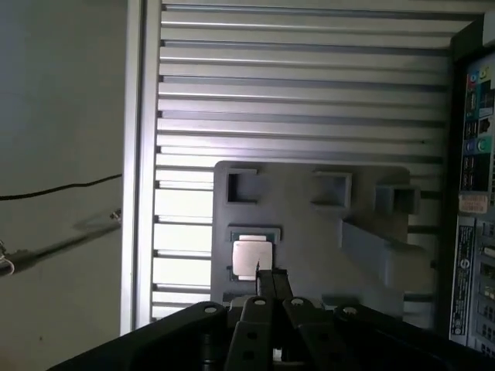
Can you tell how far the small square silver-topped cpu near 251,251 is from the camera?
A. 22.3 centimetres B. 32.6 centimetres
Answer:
B
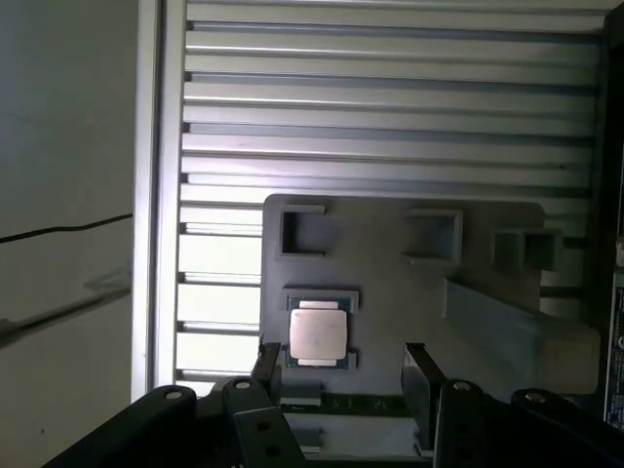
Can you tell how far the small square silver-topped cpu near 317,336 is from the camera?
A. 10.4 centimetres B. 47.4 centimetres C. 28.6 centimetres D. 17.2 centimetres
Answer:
C
